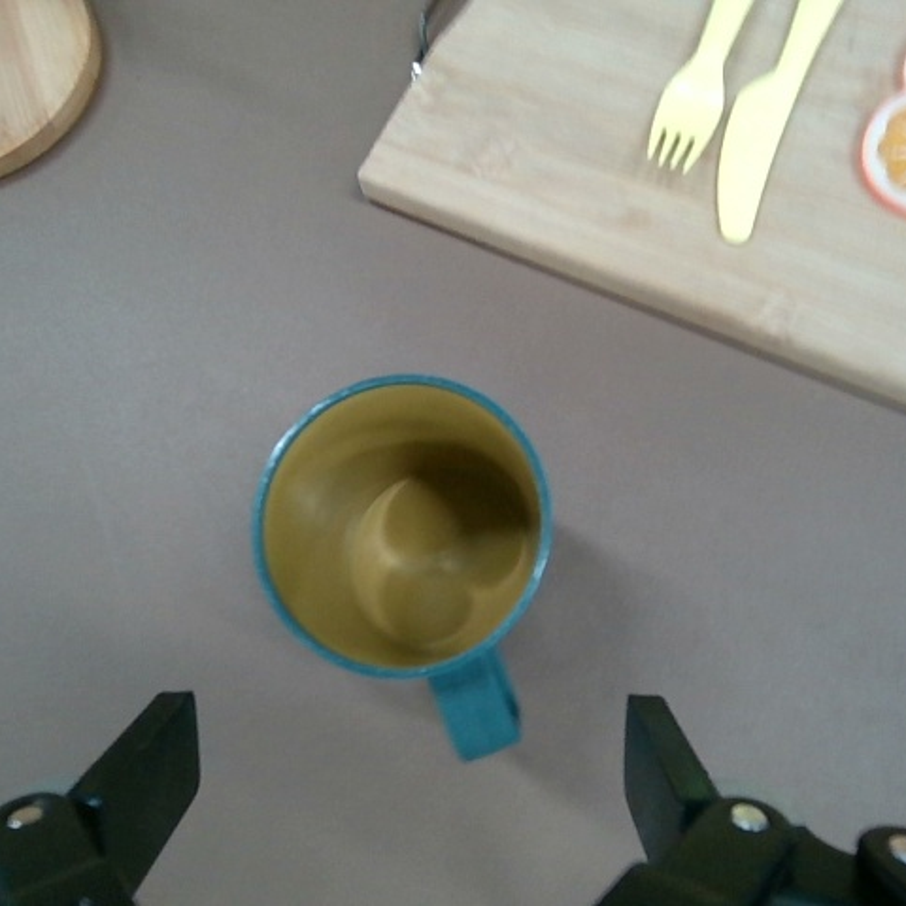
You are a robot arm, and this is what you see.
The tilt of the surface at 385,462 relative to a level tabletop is 90 degrees.
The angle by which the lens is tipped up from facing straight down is 17 degrees.
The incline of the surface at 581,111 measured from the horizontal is 1 degree.
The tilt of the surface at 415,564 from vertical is 88 degrees.
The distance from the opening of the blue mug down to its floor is 3.8 in.
